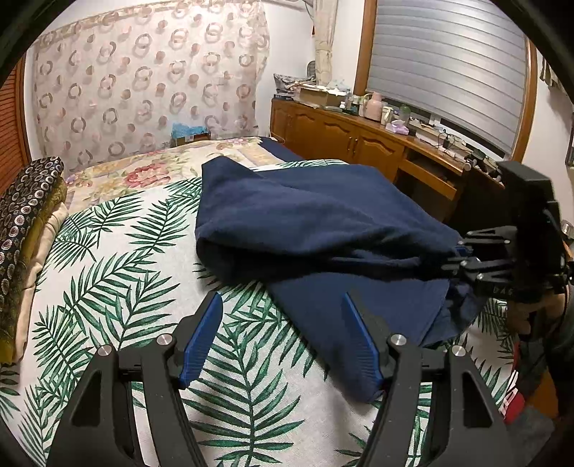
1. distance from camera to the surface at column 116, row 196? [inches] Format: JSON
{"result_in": 28.4}
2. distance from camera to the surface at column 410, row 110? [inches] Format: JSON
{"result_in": 46.4}
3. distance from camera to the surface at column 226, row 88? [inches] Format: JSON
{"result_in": 61.2}
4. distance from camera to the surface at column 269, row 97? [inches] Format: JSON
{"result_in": 72.2}
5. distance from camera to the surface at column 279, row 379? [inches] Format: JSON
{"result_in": 4.9}
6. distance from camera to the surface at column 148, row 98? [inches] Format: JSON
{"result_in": 50.0}
